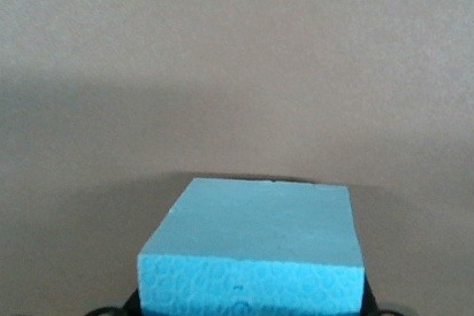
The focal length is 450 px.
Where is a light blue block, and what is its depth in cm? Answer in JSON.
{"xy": [252, 264], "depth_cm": 11.2}
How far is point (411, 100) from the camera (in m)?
0.191
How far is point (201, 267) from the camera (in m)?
0.113
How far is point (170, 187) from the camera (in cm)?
19.1
